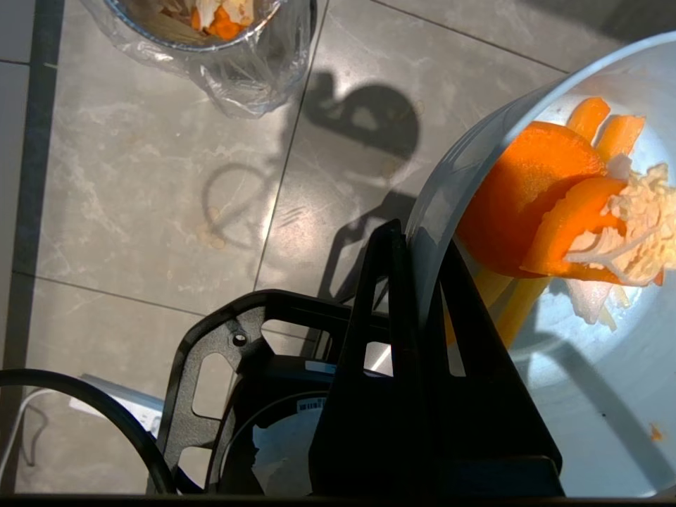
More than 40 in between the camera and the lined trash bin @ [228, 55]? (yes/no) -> no
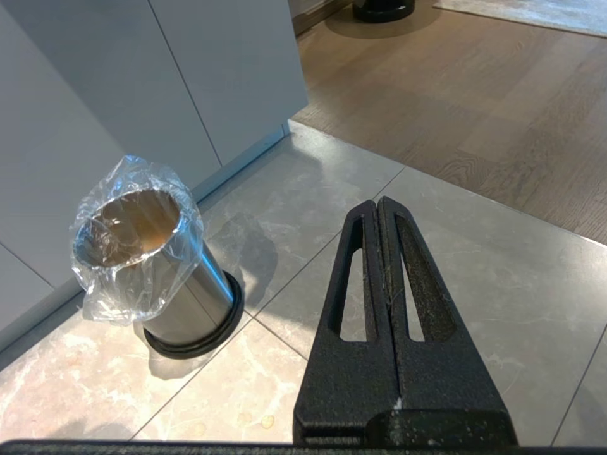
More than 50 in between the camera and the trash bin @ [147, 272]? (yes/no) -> no
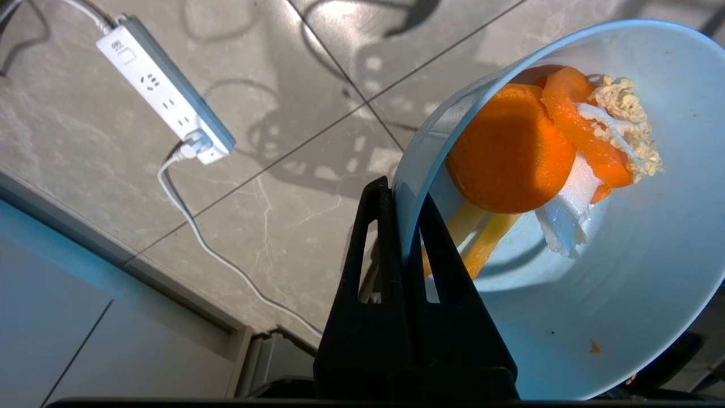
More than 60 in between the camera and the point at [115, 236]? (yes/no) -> no
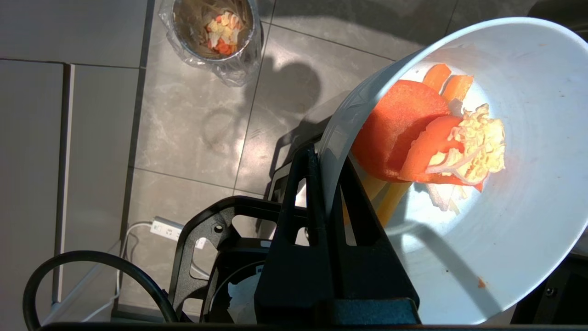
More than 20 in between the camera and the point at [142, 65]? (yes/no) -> yes
